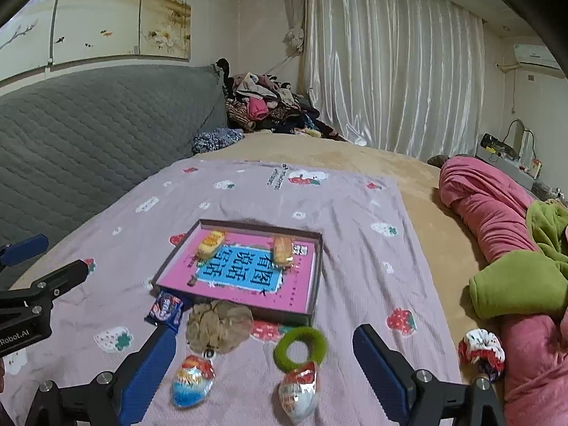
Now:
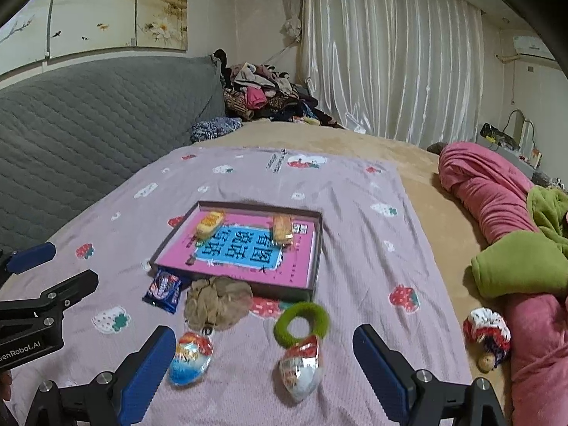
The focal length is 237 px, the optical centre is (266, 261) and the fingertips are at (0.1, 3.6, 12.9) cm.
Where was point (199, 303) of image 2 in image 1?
[201, 327]
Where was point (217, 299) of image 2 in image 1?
[218, 323]
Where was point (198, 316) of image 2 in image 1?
[200, 339]
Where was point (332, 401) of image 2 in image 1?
[328, 423]
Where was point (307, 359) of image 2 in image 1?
[305, 385]
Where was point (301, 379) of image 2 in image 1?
[299, 404]
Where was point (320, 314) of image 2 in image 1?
[318, 338]
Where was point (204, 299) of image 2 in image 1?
[206, 323]
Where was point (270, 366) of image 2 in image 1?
[270, 389]
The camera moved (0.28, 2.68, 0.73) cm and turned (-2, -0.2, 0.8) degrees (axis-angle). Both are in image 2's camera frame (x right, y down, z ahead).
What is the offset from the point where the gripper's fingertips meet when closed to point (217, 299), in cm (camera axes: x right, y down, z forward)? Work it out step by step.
In image 1: (218, 323)
Lens distortion: too large to triangulate
Depth ≈ 32.2 cm
Right of the camera ≈ -6.8 cm
Down from the camera ≈ 5.3 cm
Offset = (right, down, depth) - fingertips = (-6.8, 5.3, 32.2) - (0.1, 3.6, 12.9) = (-6.9, 1.7, 19.3) cm
Would the fingertips close on that exact spot? no
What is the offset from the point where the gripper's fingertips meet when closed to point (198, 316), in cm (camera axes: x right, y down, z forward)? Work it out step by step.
In image 1: (200, 339)
Lens distortion: too large to triangulate
Depth ≈ 32.9 cm
Right of the camera ≈ -9.8 cm
Down from the camera ≈ 8.0 cm
Offset = (right, down, depth) - fingertips = (-9.8, 8.0, 32.9) - (0.1, 3.6, 12.9) = (-9.9, 4.4, 20.0) cm
Would the fingertips close on that exact spot? no
